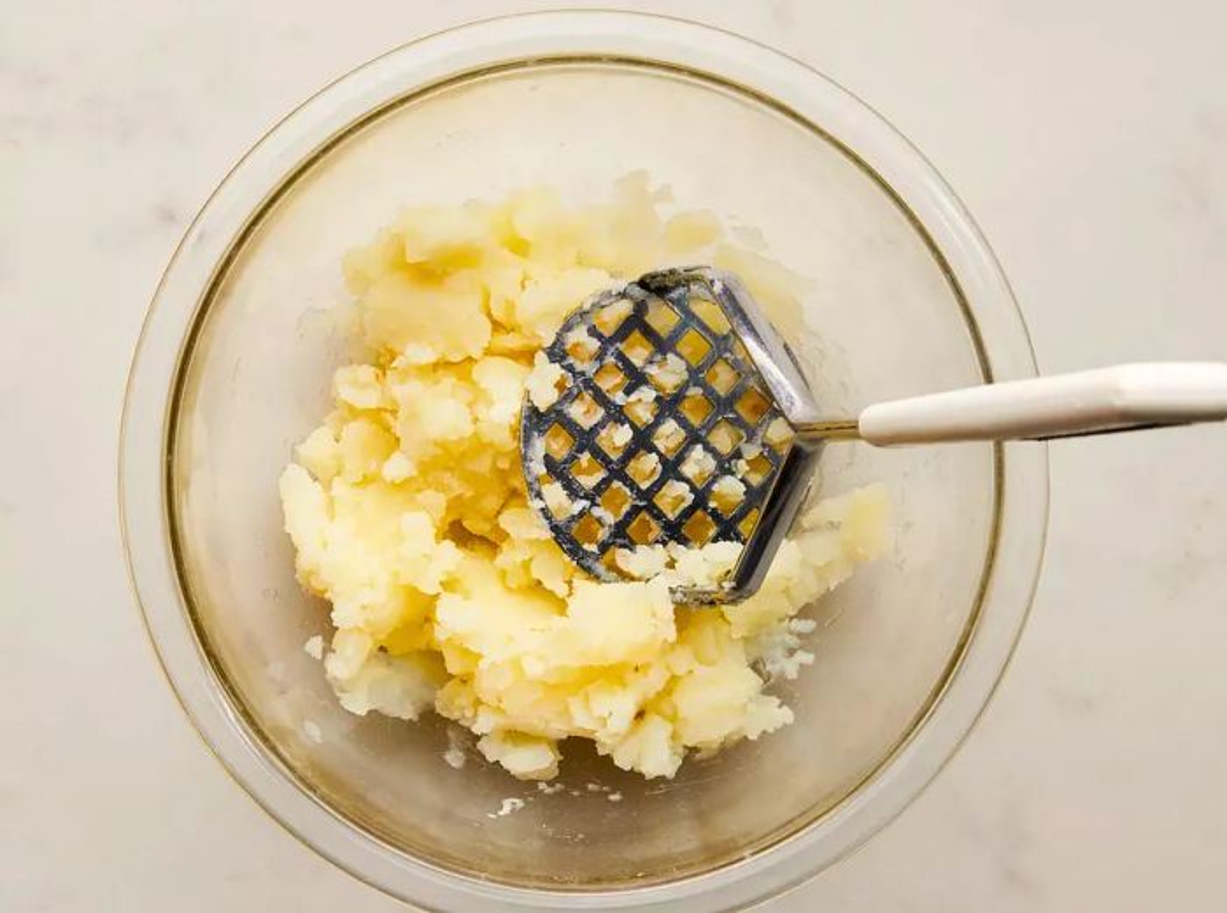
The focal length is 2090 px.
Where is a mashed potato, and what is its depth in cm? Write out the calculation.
Location: (475, 528)
Opposite edges: (402, 218), (644, 775)
Apparent span = √((644 - 402)² + (775 - 218)²) = 607 px
Physical span ≈ 16.3 cm
Distance from the camera = focal length × physical span / apparent span = 2090 × 16.3 / 607 = 56.1 cm
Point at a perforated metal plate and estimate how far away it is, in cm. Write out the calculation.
Location: (644, 426)
Opposite edges: (609, 577), (696, 286)
Apparent span = √((696 - 609)² + (577 - 286)²) = 304 px
Physical span ≈ 8.1 cm
Distance from the camera = focal length × physical span / apparent span = 2090 × 8.1 / 304 = 55.7 cm
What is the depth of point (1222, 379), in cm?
40.5
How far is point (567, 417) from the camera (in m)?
0.56
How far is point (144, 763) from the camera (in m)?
0.61
